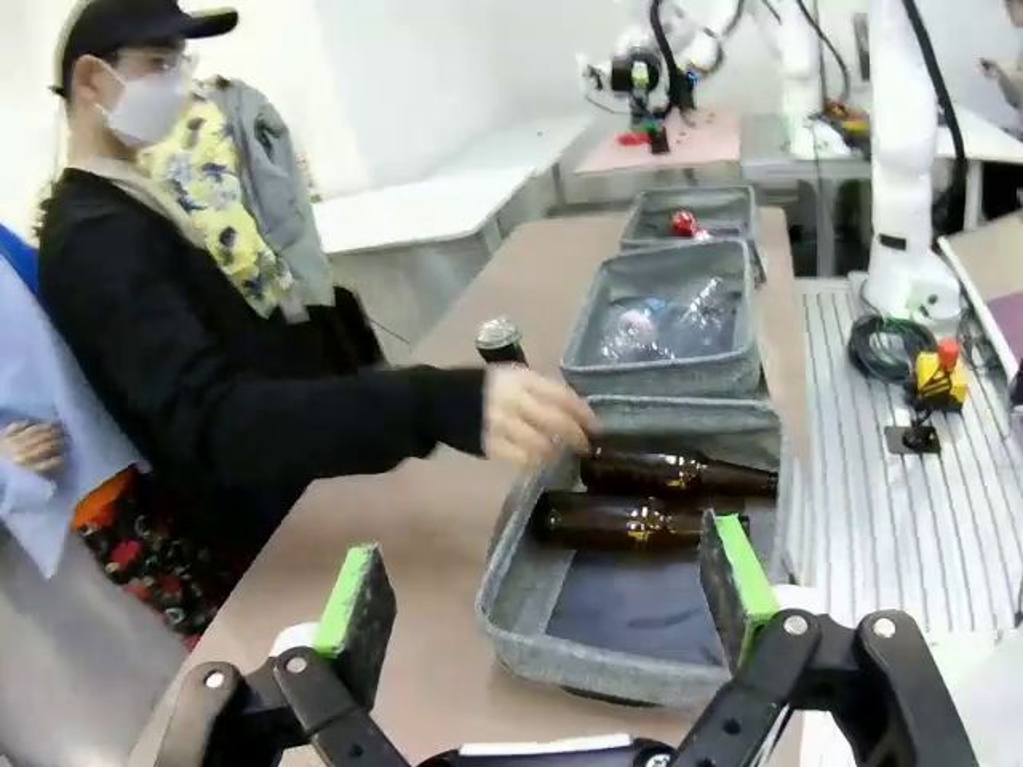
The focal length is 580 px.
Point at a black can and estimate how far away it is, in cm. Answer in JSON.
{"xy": [499, 339], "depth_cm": 65.3}
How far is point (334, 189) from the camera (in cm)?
212.7
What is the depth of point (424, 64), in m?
2.392
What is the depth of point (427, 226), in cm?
152.3
